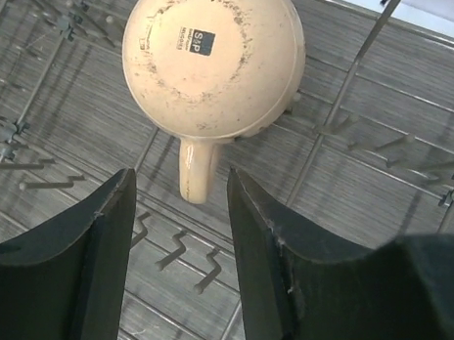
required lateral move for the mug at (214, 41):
right
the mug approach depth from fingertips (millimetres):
65
